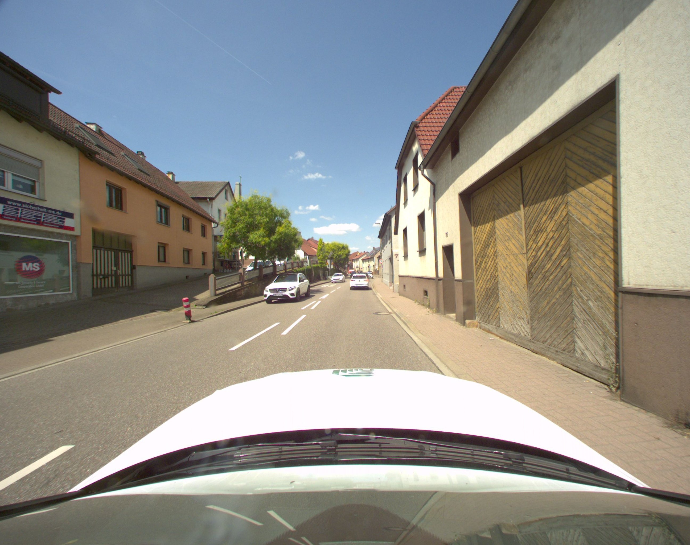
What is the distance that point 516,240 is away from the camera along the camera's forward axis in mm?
4941

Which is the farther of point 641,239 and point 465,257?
point 465,257

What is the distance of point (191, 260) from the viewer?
2166 cm

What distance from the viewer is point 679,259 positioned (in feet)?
7.28

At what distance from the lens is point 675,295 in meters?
2.25

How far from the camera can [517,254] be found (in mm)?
4932

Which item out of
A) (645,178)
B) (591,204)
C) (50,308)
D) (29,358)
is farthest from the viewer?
(50,308)

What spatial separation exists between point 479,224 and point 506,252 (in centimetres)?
130

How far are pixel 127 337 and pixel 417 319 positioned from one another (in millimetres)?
8052

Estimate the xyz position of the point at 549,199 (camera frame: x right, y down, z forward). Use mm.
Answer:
(3167, -1112, 4098)

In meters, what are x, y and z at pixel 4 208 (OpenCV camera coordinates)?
(-11.58, -2.06, 8.66)

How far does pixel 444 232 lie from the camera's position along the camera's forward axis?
311 inches

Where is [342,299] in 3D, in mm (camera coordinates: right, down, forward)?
(-416, 1657, 15336)

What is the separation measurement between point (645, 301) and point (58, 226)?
54.9 ft

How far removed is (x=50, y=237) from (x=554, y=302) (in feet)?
54.1

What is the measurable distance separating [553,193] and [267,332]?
21.8 feet

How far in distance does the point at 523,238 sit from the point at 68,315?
45.8 feet

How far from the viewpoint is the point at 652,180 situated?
2408 millimetres

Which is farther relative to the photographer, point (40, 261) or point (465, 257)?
point (40, 261)

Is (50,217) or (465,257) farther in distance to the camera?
(50,217)

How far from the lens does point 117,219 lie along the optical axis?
13.4 metres

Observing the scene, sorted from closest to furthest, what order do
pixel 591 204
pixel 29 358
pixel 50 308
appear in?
pixel 591 204
pixel 29 358
pixel 50 308

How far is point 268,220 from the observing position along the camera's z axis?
1773 centimetres
